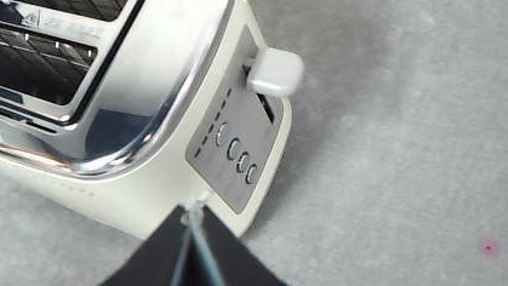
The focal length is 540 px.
A tray lid slides in from the camera's right side. Which is hidden last: the button @ (233,148) or the toaster?
[1] the toaster [2] the button
Answer: 1
If I widen the canvas only on the side where the toaster lies relative to the gripper, do I extend the left or right edge?
[1] right [2] left
Answer: 2
